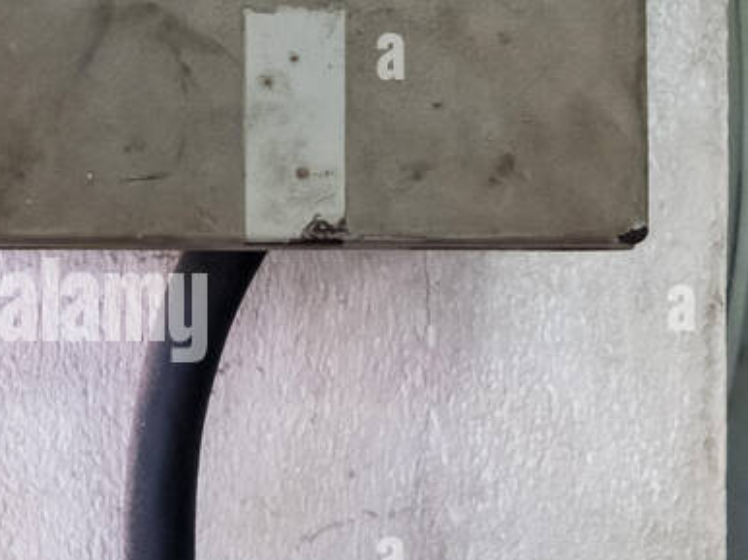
Question: Tell me the distance between the camera and the black electrical cable seen at [163, 541]. Measure in centimetres.
Answer: 107.1 cm.

Question: Order point [283, 336] and the white sticker label seen at [295, 123] by distance to the camera: which is closest?
Answer: The white sticker label seen at [295, 123].

Question: Tell me the distance between the white sticker label seen at [295, 123] and the black electrical cable seen at [163, 541]. Measure in centimetres.
Answer: 18.5 cm.

Question: Range to point [95, 435]? Measure in centimetres.
Answer: 112.1 cm.

Question: Let me know the depth of point [68, 299]. Measure in centimetres.
Answer: 111.4 cm.

Question: Compute the depth of point [690, 498] in camera coordinates. Measure in centimetres.
Answer: 114.0 cm.

